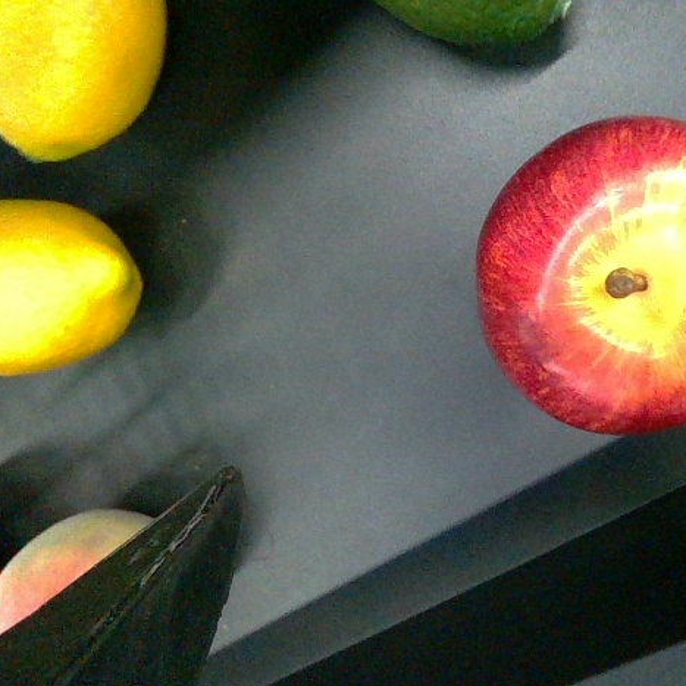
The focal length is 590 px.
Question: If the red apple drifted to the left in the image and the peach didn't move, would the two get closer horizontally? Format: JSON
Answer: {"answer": "yes"}

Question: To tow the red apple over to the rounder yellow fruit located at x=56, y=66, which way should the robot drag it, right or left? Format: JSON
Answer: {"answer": "left"}

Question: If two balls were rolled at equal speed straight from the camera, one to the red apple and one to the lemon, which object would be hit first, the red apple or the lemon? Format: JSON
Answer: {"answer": "the red apple"}

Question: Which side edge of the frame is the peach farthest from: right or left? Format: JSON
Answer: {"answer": "right"}

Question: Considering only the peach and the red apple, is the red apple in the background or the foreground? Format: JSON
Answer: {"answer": "the foreground"}

